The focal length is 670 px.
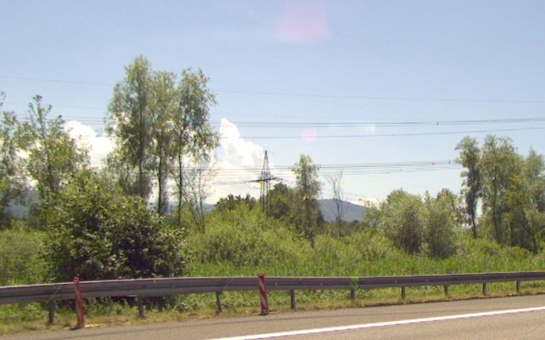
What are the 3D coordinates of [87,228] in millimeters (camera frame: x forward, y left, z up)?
(17322, 4712, -1466)

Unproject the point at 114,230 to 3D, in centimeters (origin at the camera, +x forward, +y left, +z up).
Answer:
(1704, 395, -150)

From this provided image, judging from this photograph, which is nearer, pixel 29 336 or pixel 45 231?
pixel 29 336

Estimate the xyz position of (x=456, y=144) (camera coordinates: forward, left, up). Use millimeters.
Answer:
(67374, -18732, 2532)

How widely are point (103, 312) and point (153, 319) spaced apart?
2.06 metres

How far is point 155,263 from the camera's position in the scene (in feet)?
56.8

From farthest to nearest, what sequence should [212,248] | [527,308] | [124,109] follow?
[124,109] > [212,248] > [527,308]

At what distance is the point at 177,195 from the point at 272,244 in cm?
1113

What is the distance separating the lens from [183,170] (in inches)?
1599

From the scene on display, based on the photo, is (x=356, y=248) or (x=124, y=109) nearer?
(x=356, y=248)

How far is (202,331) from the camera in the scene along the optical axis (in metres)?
11.6

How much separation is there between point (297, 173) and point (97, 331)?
57.7 m

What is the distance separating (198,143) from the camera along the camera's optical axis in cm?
4295

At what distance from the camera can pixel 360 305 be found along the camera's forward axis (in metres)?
16.7

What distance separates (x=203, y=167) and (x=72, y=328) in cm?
3023

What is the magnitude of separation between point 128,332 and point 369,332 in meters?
4.22

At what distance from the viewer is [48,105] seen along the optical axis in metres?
34.3

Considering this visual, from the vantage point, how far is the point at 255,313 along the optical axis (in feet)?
48.8

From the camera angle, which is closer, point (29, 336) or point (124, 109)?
point (29, 336)

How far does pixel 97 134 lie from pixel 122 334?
32002 millimetres

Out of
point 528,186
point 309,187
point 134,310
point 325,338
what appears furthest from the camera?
point 528,186

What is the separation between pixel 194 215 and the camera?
137 ft

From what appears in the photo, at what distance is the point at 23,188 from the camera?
46.0 metres
